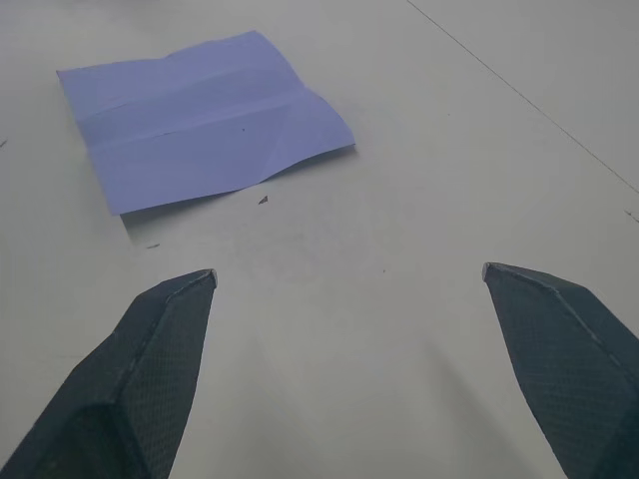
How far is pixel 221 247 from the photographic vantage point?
0.640 ft

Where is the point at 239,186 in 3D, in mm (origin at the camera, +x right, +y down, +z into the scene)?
(-45, -28, 216)

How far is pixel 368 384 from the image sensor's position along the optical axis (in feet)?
0.522

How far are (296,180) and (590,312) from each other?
0.174m

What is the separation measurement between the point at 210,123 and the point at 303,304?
132 mm

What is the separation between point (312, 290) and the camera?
185 millimetres

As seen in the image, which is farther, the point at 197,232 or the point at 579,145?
the point at 579,145

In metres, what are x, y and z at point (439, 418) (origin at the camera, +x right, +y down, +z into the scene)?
(0.047, 0.071, 0.151)

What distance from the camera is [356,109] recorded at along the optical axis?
0.264 meters

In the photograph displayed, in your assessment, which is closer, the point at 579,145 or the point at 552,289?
the point at 552,289

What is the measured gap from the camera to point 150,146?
8.80 inches

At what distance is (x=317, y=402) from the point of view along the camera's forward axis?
0.152 m

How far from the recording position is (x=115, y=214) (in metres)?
0.189

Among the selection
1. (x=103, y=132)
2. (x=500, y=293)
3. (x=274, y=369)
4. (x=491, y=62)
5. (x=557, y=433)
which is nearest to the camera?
(x=557, y=433)

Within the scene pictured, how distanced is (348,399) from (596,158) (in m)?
0.228

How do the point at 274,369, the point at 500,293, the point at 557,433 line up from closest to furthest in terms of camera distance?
the point at 557,433 < the point at 500,293 < the point at 274,369

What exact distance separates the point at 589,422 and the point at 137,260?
0.601 feet

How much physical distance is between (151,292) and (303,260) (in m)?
0.119

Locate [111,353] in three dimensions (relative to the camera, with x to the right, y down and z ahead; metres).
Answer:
(-0.033, 0.019, 0.062)

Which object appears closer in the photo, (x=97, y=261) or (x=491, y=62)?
(x=97, y=261)

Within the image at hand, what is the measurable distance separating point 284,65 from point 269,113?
49mm

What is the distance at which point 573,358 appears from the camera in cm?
6.8

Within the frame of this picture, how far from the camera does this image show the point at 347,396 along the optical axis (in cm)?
15.5
